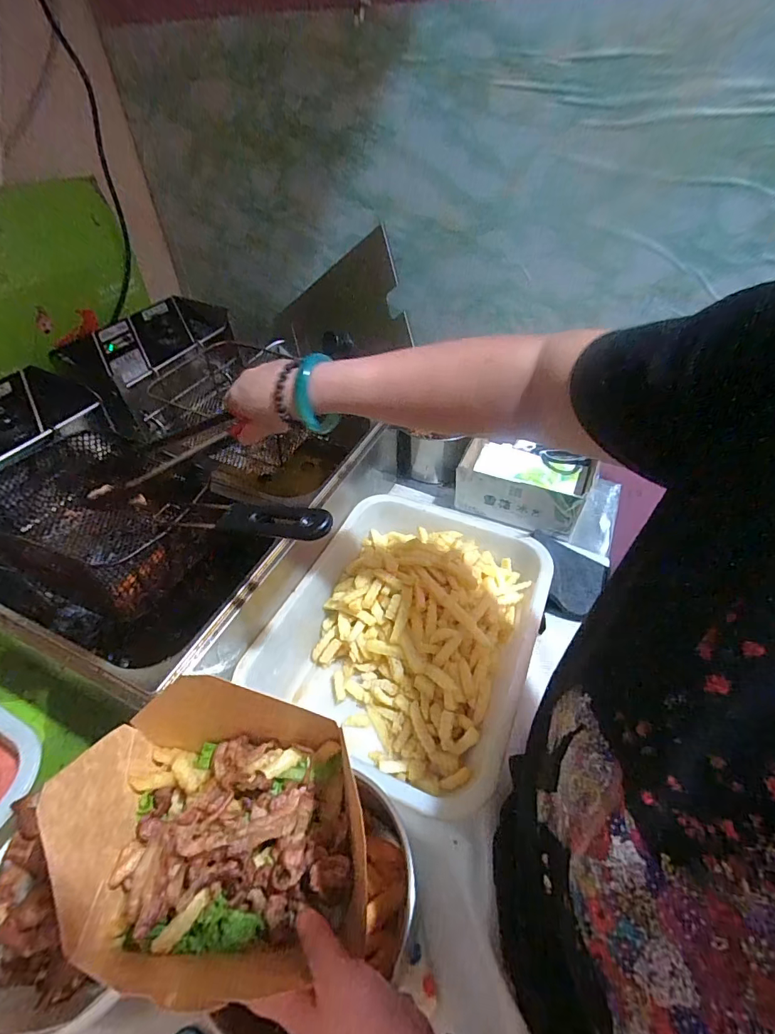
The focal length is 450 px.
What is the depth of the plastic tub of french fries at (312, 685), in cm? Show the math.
Edge pixels: (530, 536), (354, 770)
Real span ≈ 38.6 cm
Span in the image = √((530 − 354)² + (770 − 536)²) = 293 px
Distance = focal length × real span / span in the image = 450 × 38.6 / 293 = 59.3 cm
